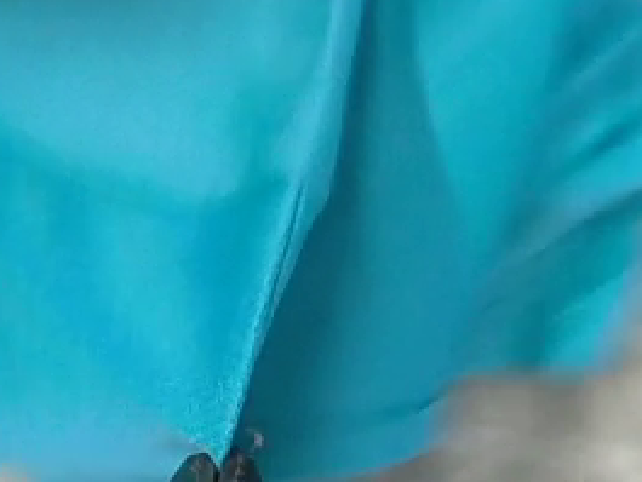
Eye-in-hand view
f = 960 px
Q1. Using depth, how far is pixel (362, 471) from pixel (468, 349)?
(A) 47 mm
(B) 6 mm
(C) 12 mm
(D) 23 mm
A1. (A) 47 mm

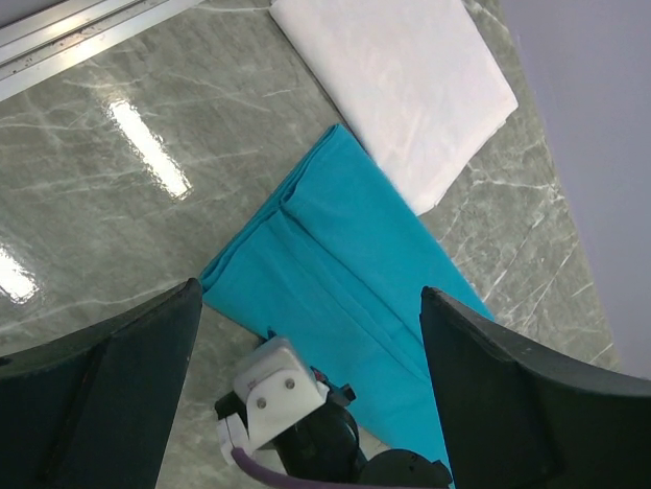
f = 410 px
Q2. Using depth, how far is pixel (430, 134) from pixel (509, 222)?
(A) 406 mm
(B) 102 mm
(C) 204 mm
A2. (C) 204 mm

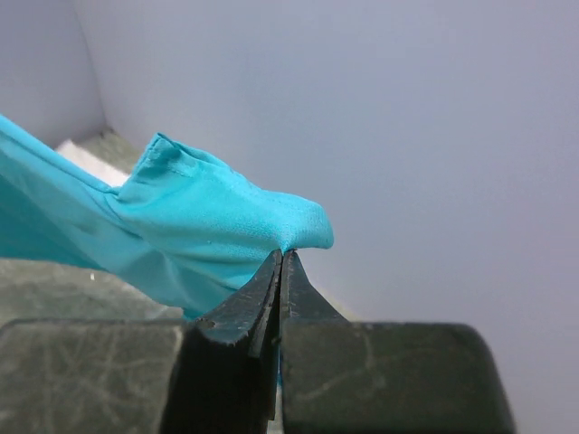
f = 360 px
Q3. Using depth, how far is pixel (458, 316) from pixel (166, 163)?
(A) 86 mm
(B) 274 mm
(C) 153 mm
(D) 490 mm
A3. (D) 490 mm

